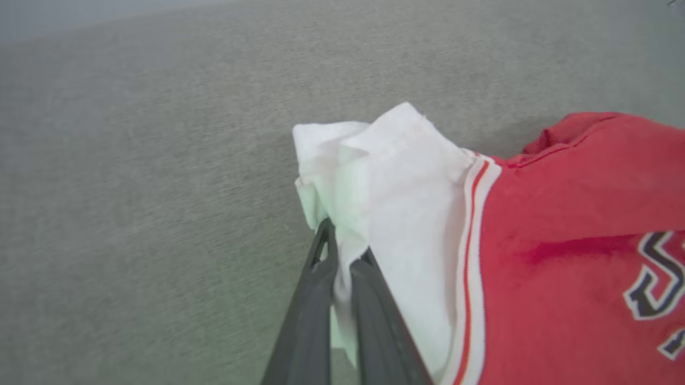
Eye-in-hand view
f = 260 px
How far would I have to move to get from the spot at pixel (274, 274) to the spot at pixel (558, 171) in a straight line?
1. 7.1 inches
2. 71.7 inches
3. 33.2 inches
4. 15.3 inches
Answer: 1. 7.1 inches
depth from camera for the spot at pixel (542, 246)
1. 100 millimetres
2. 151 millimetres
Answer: 2. 151 millimetres
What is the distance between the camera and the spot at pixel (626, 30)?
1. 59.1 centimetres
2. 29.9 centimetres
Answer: 2. 29.9 centimetres
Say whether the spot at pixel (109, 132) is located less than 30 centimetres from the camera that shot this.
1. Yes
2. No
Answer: 1. Yes
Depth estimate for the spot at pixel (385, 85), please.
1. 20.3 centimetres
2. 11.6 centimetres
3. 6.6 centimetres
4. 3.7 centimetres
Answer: 1. 20.3 centimetres
